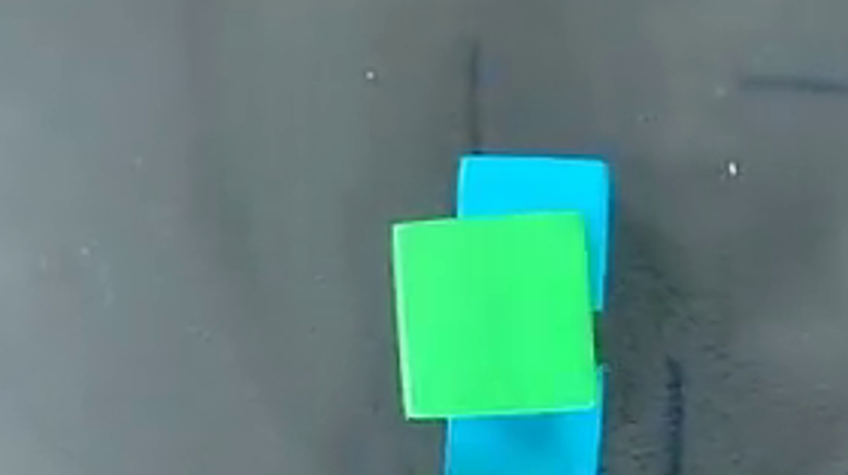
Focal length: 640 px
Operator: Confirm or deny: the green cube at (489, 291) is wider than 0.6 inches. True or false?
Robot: True
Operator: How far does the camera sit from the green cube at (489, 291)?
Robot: 9 centimetres
